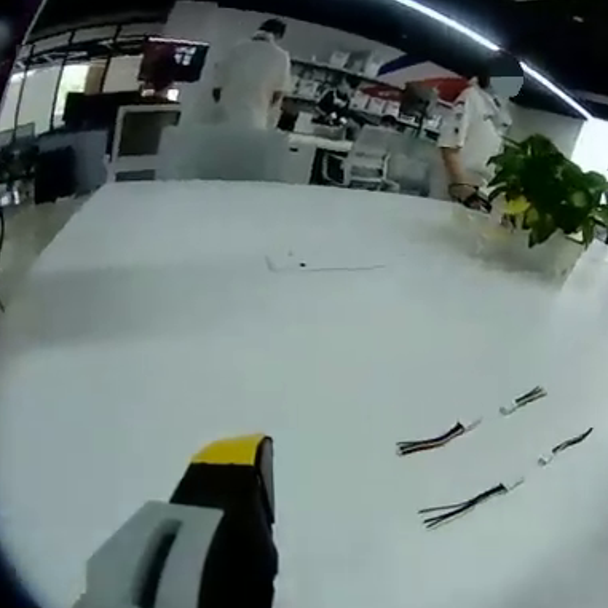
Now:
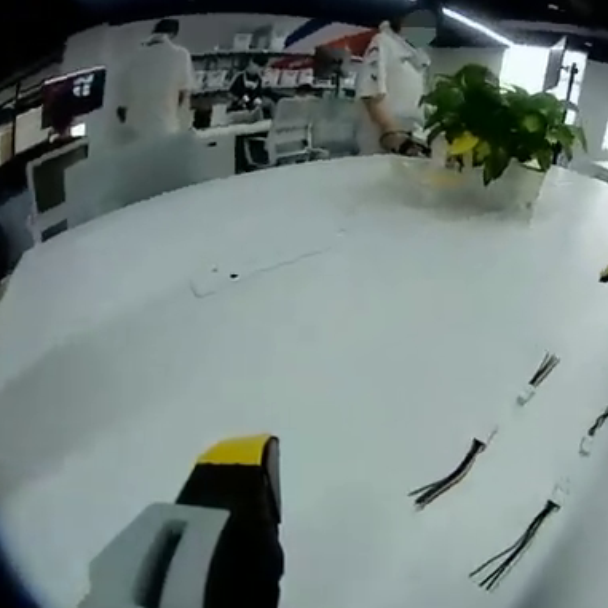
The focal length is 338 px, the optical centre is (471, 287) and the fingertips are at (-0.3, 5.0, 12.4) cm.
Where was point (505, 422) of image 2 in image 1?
[486, 419]
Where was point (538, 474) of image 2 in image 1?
[498, 465]
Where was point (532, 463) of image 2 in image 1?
[496, 456]
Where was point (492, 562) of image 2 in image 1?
[439, 510]
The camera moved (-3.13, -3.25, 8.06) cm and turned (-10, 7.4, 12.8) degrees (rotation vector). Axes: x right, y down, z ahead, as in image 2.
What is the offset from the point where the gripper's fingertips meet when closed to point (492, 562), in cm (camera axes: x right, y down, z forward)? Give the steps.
Match in image 1: (439, 510)
Lens distortion: too large to triangulate
Depth by eye ≈ 15.0 cm
Right of the camera ≈ 1.2 cm
Down from the camera ≈ 16.2 cm
From the fingertips = (right, down, depth) − fingertips = (1.2, 16.2, 15.0) − (-0.3, 5.0, 12.4) = (1.5, 11.2, 2.6) cm
Would the fingertips close on that exact spot? no
